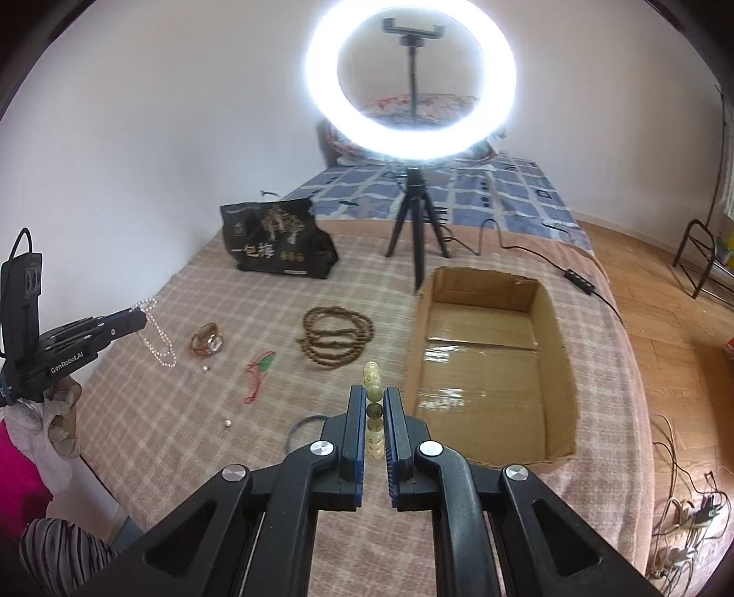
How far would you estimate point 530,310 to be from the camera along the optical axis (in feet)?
1.24

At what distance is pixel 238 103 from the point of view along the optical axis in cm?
61.5

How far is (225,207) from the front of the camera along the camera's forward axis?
0.49 meters

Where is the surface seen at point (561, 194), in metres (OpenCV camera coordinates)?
(1.162, -0.757, 1.293)

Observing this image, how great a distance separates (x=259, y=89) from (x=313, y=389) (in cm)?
96.9

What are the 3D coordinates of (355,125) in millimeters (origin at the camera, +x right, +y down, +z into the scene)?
(-18, -262, 316)

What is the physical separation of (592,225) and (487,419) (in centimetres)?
175.8

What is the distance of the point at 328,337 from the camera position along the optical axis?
40.6 centimetres

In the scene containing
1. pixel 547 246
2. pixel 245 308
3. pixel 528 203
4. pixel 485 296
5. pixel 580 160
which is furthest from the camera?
pixel 580 160

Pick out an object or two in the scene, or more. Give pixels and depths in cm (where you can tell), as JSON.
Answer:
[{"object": "red-strapped wristwatch", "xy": [208, 340], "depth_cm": 42.1}, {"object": "green pendant", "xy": [264, 363], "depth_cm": 38.1}, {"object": "open brown cardboard box", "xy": [486, 363], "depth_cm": 33.4}, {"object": "coiled brown wooden bead necklace", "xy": [337, 338]}]

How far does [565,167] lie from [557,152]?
0.11 metres

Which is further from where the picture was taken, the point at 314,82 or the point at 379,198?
the point at 379,198

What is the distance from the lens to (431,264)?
51.4cm

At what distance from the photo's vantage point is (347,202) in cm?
78.8

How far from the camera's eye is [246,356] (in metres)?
0.40

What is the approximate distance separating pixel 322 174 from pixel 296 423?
1.12 m

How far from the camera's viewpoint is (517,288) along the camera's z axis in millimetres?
368

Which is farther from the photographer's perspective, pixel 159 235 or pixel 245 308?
pixel 159 235
